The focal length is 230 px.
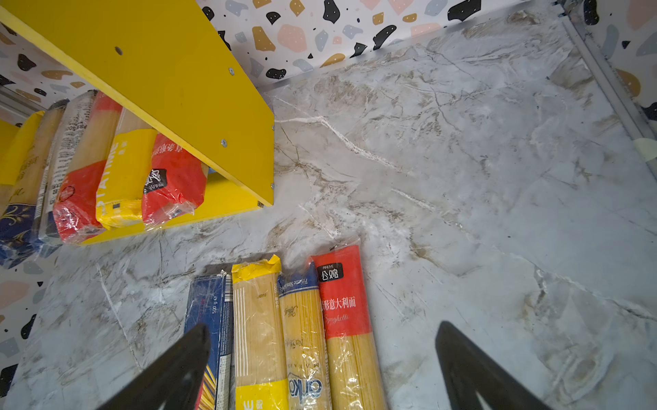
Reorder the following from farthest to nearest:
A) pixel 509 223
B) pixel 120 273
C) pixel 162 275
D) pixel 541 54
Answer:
pixel 120 273
pixel 162 275
pixel 541 54
pixel 509 223

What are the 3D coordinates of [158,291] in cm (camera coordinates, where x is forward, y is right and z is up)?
(44.1, -31.6, -16.1)

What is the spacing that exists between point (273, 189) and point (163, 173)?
200 mm

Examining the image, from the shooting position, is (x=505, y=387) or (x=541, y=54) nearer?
(x=505, y=387)

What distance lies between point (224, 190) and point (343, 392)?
1.222 ft

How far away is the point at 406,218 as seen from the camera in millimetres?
344

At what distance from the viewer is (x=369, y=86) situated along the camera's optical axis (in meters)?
0.450

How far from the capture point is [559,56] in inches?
13.97

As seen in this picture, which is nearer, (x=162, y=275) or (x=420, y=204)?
(x=420, y=204)

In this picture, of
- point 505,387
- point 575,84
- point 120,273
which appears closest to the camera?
point 505,387

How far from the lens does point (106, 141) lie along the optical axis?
34.3 centimetres

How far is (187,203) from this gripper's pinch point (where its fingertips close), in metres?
0.222

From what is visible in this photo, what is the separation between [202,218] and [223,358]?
0.238 metres

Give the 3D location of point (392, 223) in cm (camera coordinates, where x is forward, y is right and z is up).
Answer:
(34.8, 10.4, -3.1)

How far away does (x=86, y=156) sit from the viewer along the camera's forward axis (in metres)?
0.324

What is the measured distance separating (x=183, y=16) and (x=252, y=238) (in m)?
0.310

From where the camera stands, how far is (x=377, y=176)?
382mm

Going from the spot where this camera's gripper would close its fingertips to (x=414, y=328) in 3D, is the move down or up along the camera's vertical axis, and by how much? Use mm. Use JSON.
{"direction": "down", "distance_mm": 101}

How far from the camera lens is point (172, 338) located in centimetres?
39.9

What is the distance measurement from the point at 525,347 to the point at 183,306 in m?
0.504

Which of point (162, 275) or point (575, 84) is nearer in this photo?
point (575, 84)

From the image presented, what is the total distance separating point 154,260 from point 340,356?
16.40 inches

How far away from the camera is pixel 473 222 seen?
0.315 m

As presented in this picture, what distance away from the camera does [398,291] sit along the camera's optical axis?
315 millimetres

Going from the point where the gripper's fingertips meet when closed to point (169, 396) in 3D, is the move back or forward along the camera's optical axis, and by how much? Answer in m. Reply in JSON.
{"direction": "back", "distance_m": 0.023}

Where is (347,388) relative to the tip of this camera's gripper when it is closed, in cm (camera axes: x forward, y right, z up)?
(17.4, 2.9, -15.3)

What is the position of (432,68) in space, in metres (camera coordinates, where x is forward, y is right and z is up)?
(0.419, 0.198, 0.228)
